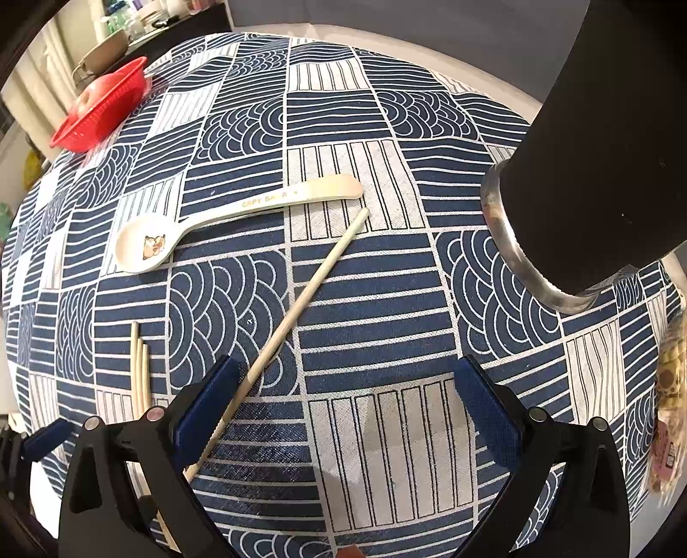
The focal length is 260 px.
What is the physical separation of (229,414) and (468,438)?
0.12 meters

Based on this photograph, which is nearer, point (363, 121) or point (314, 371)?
point (314, 371)

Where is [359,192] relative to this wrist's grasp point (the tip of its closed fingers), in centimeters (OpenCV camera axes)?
(0.8, -8.7, 0.9)

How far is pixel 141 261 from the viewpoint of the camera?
12.7 centimetres

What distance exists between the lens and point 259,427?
4.13 inches

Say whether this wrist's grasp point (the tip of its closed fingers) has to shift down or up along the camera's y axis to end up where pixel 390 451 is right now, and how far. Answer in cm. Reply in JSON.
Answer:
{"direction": "down", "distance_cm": 3.8}

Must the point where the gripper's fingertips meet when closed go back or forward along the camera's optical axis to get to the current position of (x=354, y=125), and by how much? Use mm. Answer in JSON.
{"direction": "forward", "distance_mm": 34}

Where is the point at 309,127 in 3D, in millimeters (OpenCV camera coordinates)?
(-24, -113, 164)

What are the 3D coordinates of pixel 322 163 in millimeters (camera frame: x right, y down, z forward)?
(-13, -76, 152)

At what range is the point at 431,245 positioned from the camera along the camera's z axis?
5.20 inches

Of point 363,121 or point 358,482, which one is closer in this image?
point 358,482

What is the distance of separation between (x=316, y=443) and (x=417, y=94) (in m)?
0.26

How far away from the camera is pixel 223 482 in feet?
0.31

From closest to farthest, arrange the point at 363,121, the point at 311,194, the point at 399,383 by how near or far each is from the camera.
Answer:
the point at 399,383 → the point at 311,194 → the point at 363,121

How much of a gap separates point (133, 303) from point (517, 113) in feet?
1.18

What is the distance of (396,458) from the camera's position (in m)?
0.10

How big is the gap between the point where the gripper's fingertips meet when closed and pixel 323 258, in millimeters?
51

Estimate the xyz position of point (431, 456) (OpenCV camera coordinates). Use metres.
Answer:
(0.041, 0.080, 0.099)

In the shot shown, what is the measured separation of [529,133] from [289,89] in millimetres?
196

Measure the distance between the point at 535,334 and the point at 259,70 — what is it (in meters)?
0.34

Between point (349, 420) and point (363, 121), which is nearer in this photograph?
point (349, 420)

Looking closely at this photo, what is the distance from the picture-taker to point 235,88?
7.58 inches

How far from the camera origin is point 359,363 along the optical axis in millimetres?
114

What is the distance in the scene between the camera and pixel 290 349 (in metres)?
0.12

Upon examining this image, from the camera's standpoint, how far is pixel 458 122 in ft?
0.55

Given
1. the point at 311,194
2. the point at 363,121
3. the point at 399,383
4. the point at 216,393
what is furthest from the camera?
the point at 363,121

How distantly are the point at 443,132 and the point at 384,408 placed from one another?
186 millimetres
